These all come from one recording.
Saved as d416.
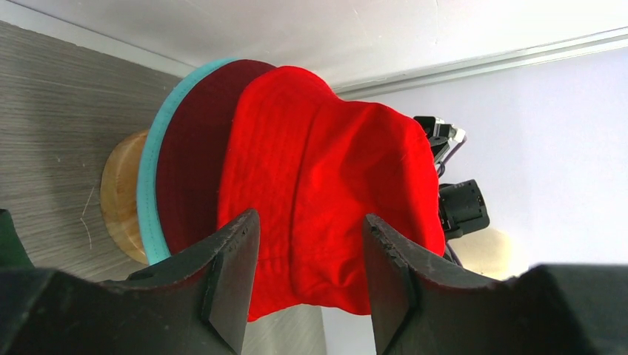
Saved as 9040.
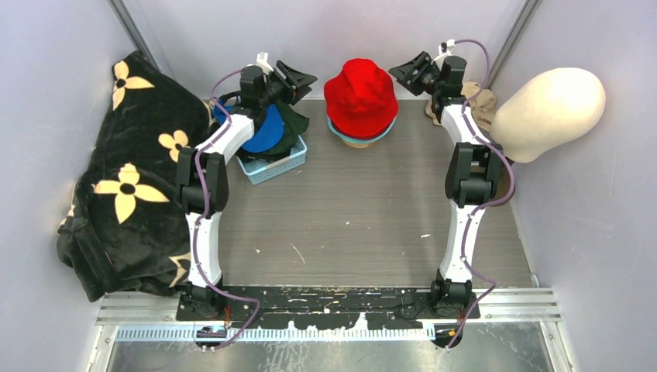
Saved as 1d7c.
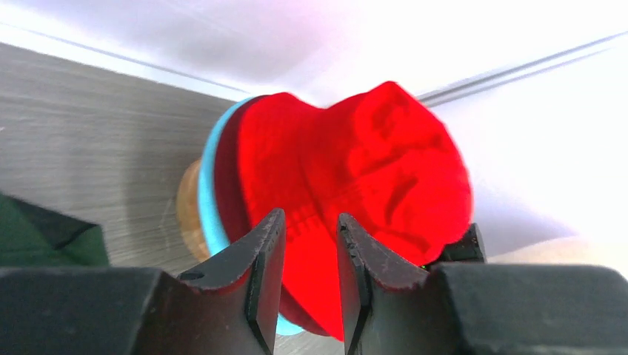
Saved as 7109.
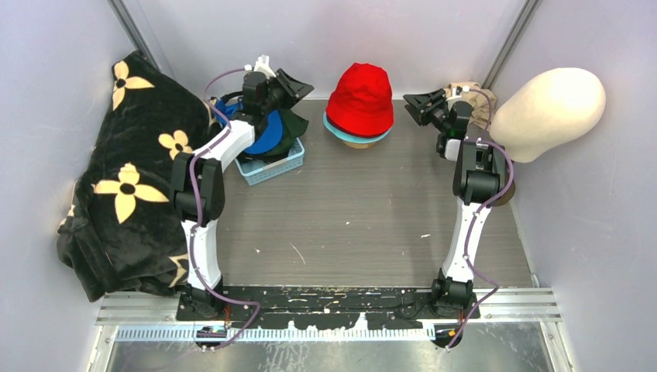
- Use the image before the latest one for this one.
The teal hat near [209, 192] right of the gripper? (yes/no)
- No.
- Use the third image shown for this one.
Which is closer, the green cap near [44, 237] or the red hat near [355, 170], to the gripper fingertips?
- The red hat.
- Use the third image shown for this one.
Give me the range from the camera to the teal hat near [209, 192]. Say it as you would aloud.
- Twenty-five centimetres.
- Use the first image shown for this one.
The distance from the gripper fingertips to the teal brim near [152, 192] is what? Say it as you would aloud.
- Fourteen centimetres.
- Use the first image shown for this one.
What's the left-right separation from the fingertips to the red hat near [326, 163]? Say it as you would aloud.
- One centimetre right.
